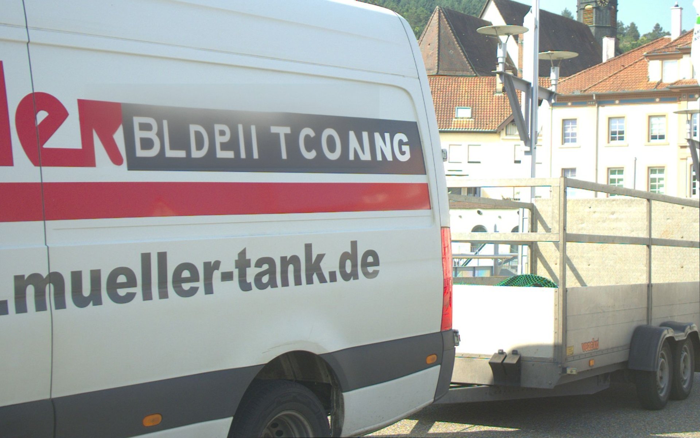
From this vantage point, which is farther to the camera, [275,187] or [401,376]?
[401,376]

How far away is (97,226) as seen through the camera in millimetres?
4880

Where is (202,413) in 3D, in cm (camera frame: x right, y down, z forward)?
(-61, 84, 529)

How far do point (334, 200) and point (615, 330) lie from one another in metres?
3.78

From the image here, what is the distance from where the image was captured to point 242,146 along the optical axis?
18.3 ft

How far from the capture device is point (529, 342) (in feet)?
28.3

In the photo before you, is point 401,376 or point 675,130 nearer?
point 401,376

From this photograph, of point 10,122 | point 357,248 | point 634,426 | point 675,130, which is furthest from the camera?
point 675,130

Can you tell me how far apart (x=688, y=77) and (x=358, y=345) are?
66.5 metres

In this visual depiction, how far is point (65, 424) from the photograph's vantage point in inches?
184

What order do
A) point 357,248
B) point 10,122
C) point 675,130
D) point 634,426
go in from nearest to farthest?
point 10,122, point 357,248, point 634,426, point 675,130

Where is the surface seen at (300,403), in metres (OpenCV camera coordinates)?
(-0.22, 0.87, 5.80)

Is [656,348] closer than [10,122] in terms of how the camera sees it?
No

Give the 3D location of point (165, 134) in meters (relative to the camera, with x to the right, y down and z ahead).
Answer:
(-0.76, -0.33, 5.21)

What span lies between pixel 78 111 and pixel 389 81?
2165 mm

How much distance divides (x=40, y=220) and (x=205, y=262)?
0.87 metres

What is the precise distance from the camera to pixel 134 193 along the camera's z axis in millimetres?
5049

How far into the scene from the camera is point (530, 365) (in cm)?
859

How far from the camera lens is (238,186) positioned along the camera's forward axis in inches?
218

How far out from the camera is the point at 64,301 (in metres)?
4.67

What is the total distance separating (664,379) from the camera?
31.7 feet

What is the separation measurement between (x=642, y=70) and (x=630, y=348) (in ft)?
217

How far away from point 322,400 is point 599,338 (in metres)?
3.49
